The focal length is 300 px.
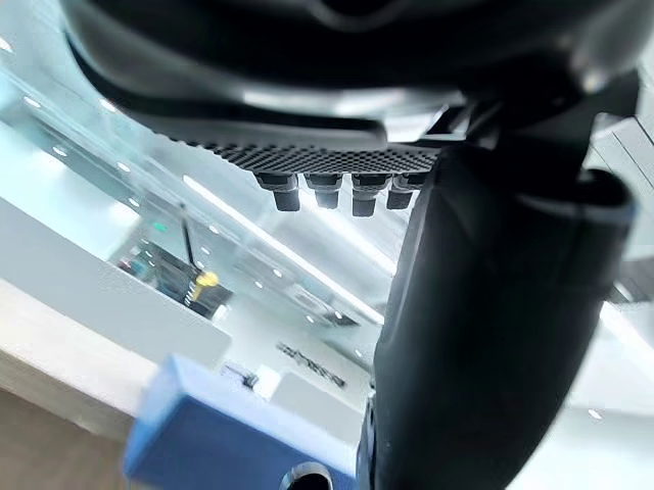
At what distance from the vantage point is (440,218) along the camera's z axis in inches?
1.92

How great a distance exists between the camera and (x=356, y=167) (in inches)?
3.24

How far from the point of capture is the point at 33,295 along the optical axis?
2.903 ft

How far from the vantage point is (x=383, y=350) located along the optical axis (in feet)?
0.204

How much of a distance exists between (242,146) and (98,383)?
24.5 cm

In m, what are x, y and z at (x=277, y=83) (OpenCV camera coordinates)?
(-0.009, -0.025, 0.044)

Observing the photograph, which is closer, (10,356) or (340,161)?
(340,161)

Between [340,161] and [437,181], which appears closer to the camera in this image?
[437,181]

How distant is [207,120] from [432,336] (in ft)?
0.173

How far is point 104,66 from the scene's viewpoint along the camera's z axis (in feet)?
0.146

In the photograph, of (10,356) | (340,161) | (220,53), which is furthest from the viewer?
(10,356)

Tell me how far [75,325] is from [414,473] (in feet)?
1.592

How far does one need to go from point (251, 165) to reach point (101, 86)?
4.2 centimetres

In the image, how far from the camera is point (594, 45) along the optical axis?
3.9 centimetres

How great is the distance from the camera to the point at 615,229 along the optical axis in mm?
41

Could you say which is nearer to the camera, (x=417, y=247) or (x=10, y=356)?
(x=417, y=247)

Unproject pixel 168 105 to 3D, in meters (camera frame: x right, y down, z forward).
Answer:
(-0.028, -0.025, 0.049)

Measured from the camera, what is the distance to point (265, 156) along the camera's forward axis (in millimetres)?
76

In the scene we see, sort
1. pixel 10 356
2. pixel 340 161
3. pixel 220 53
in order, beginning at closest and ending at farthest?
1. pixel 220 53
2. pixel 340 161
3. pixel 10 356

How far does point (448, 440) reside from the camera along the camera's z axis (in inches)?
2.13

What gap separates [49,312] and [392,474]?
1.614 feet

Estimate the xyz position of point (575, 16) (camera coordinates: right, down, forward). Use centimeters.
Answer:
(2.9, -2.9, 3.6)

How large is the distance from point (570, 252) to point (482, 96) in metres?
0.026
